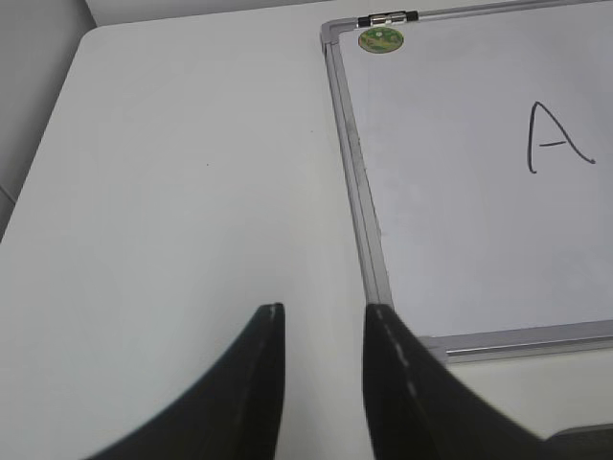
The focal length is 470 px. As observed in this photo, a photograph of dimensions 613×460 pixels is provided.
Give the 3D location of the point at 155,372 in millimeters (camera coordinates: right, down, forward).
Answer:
(-111, 116, 350)

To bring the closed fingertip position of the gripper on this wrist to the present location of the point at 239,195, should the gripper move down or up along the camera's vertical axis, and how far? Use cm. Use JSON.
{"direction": "up", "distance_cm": 5.4}

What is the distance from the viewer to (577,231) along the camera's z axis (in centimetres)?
38.9

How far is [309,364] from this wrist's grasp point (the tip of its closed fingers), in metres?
0.235

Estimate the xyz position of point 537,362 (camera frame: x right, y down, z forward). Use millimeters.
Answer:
(161, 103, 331)

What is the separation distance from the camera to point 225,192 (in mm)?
455

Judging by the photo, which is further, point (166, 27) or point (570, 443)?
point (166, 27)

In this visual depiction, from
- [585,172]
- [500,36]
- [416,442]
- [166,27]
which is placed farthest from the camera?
[166,27]

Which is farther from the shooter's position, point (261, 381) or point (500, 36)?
point (500, 36)

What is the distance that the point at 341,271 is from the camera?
38.9cm

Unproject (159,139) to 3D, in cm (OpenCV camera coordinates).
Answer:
(-15.9, -8.1, 51.2)

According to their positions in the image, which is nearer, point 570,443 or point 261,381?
point 261,381

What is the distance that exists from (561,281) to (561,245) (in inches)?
1.33

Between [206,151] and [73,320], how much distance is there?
205 mm

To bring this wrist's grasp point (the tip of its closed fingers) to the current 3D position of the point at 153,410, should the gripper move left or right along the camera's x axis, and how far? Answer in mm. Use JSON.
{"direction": "left", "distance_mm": 110}

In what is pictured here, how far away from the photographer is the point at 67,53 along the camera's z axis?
0.650 m

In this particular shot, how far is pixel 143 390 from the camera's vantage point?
0.342 meters

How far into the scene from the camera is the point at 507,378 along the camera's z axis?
0.327 m

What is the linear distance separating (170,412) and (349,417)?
27.2 cm

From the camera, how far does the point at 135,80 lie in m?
0.586

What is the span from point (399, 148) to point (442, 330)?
193mm

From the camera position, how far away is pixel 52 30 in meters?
0.621

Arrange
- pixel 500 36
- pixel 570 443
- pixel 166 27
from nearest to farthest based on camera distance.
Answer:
1. pixel 570 443
2. pixel 500 36
3. pixel 166 27

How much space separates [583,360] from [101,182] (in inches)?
17.61

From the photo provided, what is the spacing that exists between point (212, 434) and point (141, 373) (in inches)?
12.47

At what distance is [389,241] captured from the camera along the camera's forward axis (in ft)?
1.313

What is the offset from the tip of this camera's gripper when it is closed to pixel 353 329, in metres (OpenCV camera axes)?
(0.033, 0.051, 0.237)
